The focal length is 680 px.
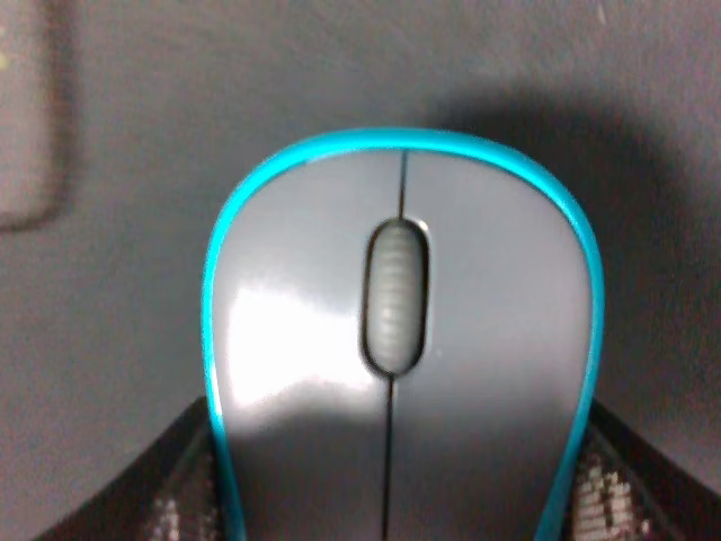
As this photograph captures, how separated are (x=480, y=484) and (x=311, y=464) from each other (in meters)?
0.024

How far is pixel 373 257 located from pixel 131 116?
0.081 m

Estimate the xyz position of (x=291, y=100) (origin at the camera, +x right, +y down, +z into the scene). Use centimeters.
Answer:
(-1.4, -3.7, 14.3)

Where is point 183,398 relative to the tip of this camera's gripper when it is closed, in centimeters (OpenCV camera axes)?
(-5.2, 0.2, 6.4)

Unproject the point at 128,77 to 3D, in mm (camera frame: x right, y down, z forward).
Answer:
(-48, -42, 145)

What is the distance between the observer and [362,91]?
14.0 cm

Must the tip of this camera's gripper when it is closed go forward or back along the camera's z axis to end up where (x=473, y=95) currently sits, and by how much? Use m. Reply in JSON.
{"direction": "forward", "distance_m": 0.019}

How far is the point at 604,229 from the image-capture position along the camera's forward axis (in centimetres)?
14.8

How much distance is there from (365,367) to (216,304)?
0.077 ft

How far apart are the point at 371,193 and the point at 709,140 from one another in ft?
0.269

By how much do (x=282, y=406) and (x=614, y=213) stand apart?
0.289 feet

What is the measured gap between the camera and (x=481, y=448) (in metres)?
0.096

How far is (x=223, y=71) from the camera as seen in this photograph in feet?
0.465

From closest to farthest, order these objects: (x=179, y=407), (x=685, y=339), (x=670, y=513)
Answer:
(x=670, y=513) → (x=685, y=339) → (x=179, y=407)

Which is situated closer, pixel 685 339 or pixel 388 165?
pixel 388 165

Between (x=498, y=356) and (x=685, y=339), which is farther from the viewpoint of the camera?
(x=685, y=339)

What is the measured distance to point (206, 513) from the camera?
0.089m

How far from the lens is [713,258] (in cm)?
14.9

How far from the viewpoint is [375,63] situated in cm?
13.7

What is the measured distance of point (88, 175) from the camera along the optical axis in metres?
0.156

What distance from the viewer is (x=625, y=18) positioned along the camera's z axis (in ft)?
0.421

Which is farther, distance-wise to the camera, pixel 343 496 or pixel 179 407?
pixel 179 407

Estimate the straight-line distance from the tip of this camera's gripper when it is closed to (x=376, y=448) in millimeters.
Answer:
25

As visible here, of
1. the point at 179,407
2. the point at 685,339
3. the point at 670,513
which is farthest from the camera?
the point at 179,407

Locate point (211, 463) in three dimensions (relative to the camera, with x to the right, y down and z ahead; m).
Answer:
(-0.022, 0.028, 0.101)

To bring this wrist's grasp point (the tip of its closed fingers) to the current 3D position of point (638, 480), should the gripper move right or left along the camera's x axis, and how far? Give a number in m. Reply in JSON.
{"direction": "right", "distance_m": 0.032}

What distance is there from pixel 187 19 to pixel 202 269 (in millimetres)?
57
